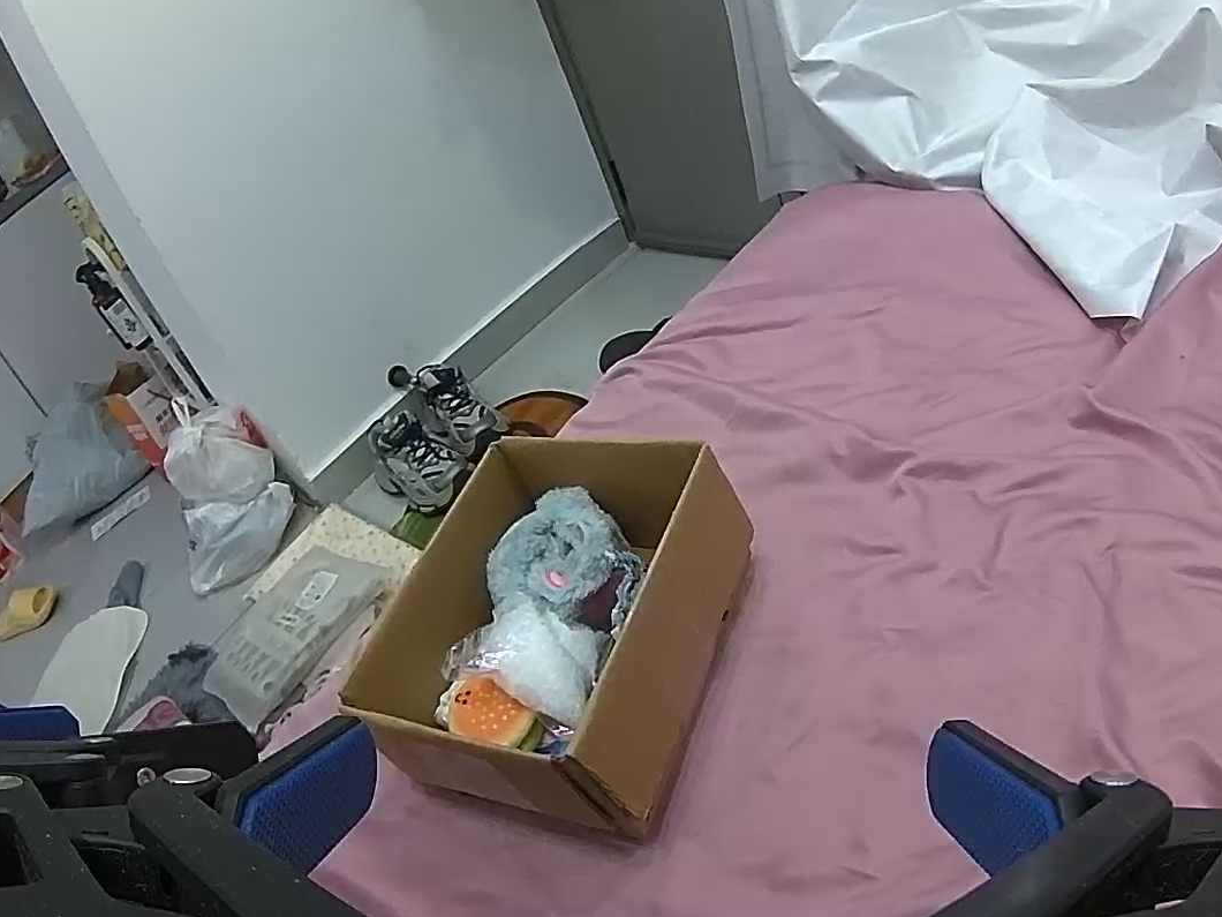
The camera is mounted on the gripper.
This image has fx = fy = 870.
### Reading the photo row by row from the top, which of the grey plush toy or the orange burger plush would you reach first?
the grey plush toy

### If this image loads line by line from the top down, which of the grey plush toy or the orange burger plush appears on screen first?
the grey plush toy

